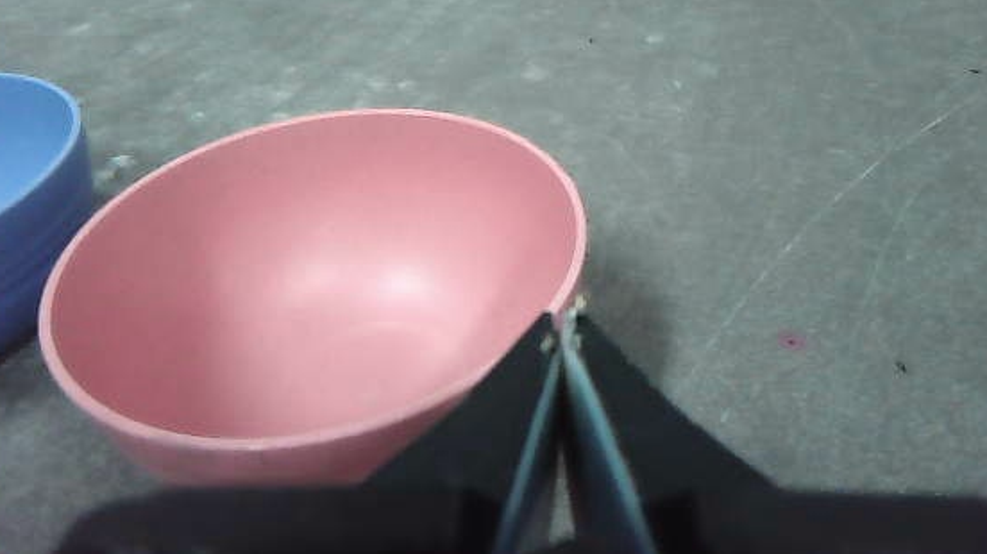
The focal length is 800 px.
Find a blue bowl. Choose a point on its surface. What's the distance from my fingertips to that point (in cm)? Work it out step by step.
Where the fingertips would meet: pixel (562, 331), depth ≈ 13.4 cm
Blue bowl: pixel (54, 188), depth ≈ 27.1 cm
Ahead = object depth − fingertip depth = 27.1 − 13.4 = 13.7 cm
Right of the fingertips ≈ -17.0 cm
Down from the fingertips ≈ -2.2 cm
Straight-line distance = √(ahead² + right² + down²) = √(13.7² + (-17.0)² + (-2.2)²) = 21.9 cm
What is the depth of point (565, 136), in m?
0.414
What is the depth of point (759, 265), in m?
0.327
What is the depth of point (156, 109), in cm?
44.3
